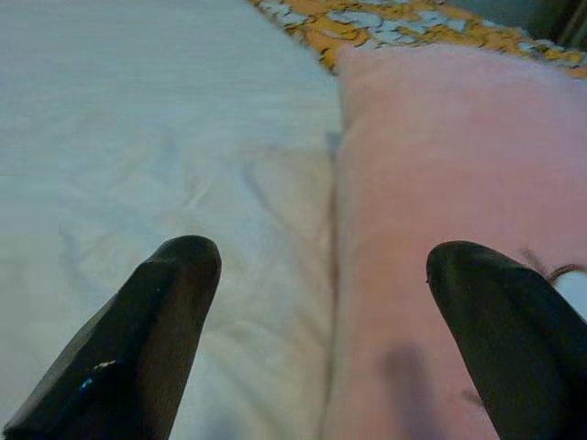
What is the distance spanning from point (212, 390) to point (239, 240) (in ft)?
0.402

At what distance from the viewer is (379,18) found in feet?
3.175

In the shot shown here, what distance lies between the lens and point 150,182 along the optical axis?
35.3 centimetres

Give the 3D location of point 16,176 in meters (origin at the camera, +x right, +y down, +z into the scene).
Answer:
(-0.259, -0.039, 0.335)

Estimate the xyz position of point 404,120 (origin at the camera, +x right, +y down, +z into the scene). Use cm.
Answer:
(7.7, -7.1, 26.3)

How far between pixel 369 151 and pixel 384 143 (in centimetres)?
1.3

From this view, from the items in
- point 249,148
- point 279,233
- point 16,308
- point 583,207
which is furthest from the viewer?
point 249,148

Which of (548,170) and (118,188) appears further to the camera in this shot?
(118,188)

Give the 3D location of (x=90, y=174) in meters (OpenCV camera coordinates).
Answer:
(-0.198, -0.043, 0.350)

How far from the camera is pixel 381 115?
0.926 feet

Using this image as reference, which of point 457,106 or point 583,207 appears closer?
point 583,207

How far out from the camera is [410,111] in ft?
0.875

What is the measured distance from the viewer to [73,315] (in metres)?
0.241

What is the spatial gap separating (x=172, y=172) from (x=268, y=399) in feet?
0.789

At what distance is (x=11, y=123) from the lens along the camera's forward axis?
15.72 inches

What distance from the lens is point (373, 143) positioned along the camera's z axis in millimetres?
267

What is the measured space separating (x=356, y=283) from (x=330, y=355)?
66 mm

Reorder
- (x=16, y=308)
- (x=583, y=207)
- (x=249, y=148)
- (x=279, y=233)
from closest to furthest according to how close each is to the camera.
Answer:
(x=583, y=207), (x=16, y=308), (x=279, y=233), (x=249, y=148)

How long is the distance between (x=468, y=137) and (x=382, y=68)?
132 mm

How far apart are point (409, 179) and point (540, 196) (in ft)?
0.228

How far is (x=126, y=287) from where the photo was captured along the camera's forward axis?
2.79 inches

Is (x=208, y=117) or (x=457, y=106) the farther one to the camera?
(x=208, y=117)

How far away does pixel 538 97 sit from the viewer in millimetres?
256
